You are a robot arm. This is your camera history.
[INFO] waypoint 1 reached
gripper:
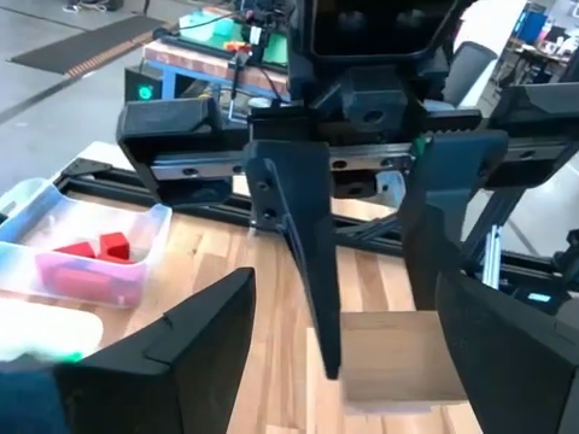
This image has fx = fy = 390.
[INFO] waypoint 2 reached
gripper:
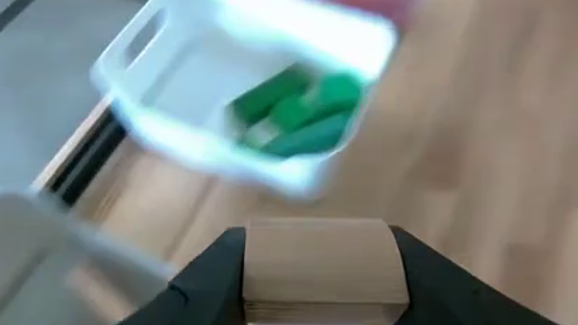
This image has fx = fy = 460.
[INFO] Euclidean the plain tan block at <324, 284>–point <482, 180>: 0.33 metres.
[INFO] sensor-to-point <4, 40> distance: 1.71 metres.
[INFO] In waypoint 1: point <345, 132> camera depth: 0.15 metres.
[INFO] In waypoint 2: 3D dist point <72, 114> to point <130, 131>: 1.26 metres.
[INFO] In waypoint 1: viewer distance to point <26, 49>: 3.67 metres.
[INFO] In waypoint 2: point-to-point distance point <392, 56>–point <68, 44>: 1.59 metres.
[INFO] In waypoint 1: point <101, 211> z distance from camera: 0.62 metres.
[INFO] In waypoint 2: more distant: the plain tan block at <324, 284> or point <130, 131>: Point <130, 131>.
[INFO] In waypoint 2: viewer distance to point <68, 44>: 1.69 metres.
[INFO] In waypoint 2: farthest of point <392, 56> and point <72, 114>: Point <72, 114>.
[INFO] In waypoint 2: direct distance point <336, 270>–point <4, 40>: 2.02 metres.
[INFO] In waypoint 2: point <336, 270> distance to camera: 0.09 metres.
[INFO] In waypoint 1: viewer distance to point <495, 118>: 0.15 metres.
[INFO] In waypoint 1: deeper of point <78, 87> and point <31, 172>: Point <78, 87>.
